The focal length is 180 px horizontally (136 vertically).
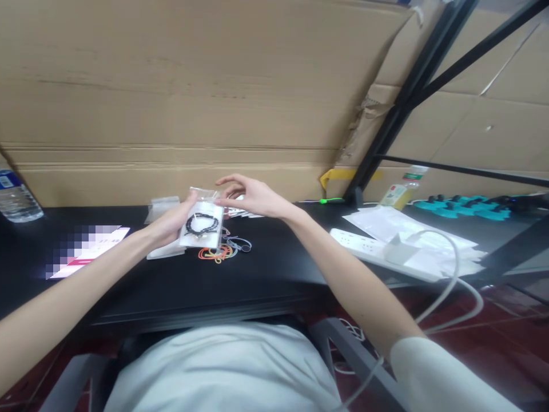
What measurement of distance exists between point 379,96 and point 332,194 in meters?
0.371

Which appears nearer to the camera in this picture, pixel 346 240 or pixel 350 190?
pixel 346 240

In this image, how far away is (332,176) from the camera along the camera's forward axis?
2.152 ft

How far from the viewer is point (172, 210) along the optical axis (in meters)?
0.269

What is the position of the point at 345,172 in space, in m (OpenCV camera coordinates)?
(0.225, -0.148, 0.663)

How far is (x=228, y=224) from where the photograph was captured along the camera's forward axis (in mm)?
467

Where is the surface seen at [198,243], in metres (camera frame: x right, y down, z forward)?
(-0.134, 0.087, 0.290)

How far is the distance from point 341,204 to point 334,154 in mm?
232

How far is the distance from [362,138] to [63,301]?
775 millimetres

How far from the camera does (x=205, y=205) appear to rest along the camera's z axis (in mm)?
305

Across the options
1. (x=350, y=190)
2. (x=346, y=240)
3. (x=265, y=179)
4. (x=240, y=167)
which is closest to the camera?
(x=346, y=240)

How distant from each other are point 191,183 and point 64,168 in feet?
1.167

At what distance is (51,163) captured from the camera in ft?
1.127

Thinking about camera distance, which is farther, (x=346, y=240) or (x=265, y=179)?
(x=265, y=179)

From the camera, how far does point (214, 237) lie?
0.300m

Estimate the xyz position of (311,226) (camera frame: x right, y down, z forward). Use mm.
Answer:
(51, 40, 285)

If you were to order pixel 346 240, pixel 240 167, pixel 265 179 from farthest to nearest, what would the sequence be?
pixel 265 179 → pixel 240 167 → pixel 346 240

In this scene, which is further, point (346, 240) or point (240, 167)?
point (240, 167)

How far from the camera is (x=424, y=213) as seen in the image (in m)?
0.802

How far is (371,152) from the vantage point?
24.97 inches

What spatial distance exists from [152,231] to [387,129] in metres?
0.687

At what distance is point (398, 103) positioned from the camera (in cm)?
53.9

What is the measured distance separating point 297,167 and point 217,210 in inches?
15.34
